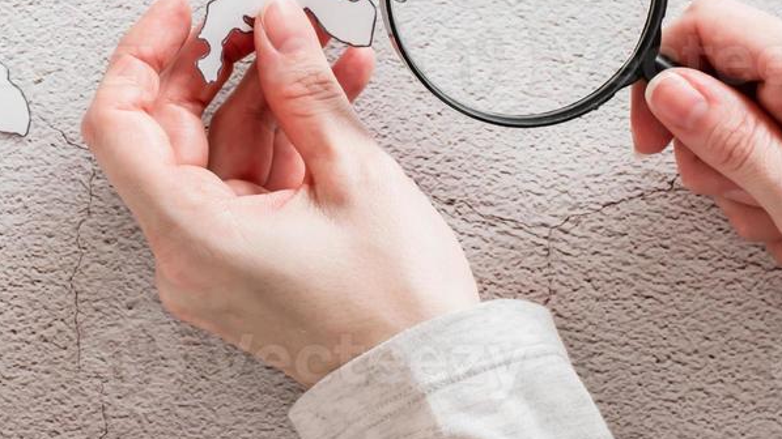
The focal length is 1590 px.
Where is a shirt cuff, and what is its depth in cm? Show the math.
Location: (428, 371)
Endpoints: (297, 425), (551, 318)
Span in the image = sqrt((551 - 297)**2 + (425 - 318)**2) = 276 px
Actual span ~ 8.5 cm
Distance from the camera = focal length * actual span / span in the image = 1590 * 8.5 / 276 = 49.0 cm
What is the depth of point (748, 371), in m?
0.531
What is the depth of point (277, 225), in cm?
49.2
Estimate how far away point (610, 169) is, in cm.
53.5
